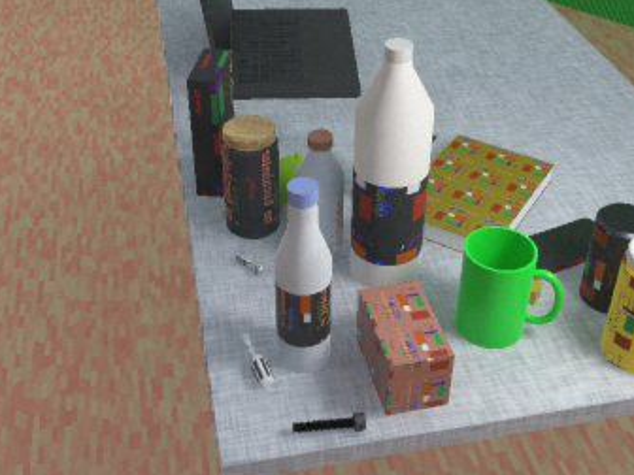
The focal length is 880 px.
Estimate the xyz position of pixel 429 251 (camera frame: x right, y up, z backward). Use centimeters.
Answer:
(14.5, -1.8, -114.6)

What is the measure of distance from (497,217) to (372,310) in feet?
0.952

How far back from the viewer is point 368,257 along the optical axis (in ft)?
3.483

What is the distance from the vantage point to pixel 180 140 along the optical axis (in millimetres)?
1352

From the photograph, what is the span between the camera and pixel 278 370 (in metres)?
0.985

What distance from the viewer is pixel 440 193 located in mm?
1199

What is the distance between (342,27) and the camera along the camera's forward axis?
1.643 m

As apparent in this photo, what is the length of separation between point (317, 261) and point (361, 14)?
949mm

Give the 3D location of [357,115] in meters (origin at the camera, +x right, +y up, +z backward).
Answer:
(0.045, 0.134, -0.966)

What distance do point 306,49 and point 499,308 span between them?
75.8cm

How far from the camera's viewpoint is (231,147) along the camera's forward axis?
3.551ft

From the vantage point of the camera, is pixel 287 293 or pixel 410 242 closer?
pixel 287 293

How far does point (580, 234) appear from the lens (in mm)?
1161

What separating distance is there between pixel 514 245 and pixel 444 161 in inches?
11.19

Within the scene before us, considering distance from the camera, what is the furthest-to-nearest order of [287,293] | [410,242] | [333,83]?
[333,83]
[410,242]
[287,293]

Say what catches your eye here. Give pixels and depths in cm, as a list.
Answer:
- bolt (333, 425): 91.0 cm
- bottle (302, 283): 90.0 cm
- laptop (274, 38): 160.2 cm

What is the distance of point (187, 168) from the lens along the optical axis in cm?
129.2
